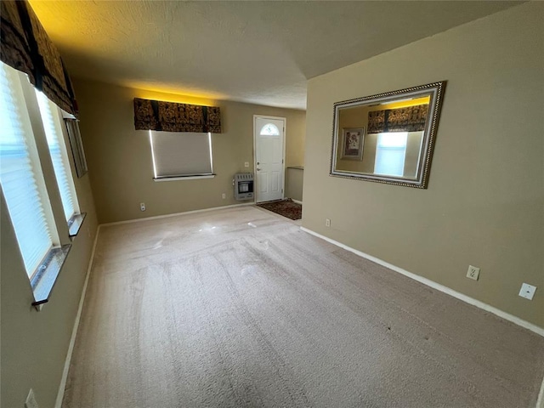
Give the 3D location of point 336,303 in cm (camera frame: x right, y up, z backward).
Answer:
(56, -88, -190)

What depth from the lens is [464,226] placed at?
189 cm

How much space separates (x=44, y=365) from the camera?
1.06 metres

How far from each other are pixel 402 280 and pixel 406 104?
178 cm

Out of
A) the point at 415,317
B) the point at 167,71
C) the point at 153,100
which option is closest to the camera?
the point at 415,317

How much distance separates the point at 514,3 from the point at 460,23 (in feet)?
0.95

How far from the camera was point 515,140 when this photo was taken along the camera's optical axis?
1574mm

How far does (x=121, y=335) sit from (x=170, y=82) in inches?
130

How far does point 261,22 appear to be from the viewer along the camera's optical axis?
1.66m

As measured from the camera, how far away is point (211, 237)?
3.29 m

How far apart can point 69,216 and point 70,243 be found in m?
0.62

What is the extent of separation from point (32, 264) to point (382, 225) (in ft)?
9.64

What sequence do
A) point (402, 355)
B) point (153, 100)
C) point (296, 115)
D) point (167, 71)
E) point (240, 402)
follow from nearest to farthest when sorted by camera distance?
1. point (240, 402)
2. point (402, 355)
3. point (167, 71)
4. point (153, 100)
5. point (296, 115)

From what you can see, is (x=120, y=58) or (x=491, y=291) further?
(x=120, y=58)

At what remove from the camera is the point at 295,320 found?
1.72 metres

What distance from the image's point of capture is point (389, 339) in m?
1.55

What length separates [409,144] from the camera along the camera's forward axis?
85.3 inches

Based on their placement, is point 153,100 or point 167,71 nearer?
point 167,71

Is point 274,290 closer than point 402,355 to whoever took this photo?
No

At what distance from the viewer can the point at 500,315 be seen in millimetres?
1772

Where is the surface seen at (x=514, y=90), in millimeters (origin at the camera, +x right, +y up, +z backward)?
(1742, 814, -1549)

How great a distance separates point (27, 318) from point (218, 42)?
2.33m

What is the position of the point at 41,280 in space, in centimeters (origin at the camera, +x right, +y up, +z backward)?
(-130, -43, -121)
